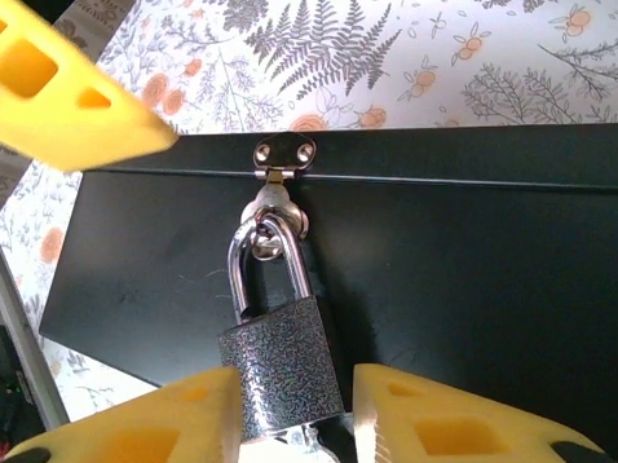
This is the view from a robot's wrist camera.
Q: Determine whether the small dark speckled padlock at (279, 365) is within 7 cm of the end-effector fingertips. Write 1 for yes and 0 for no.
A: 1
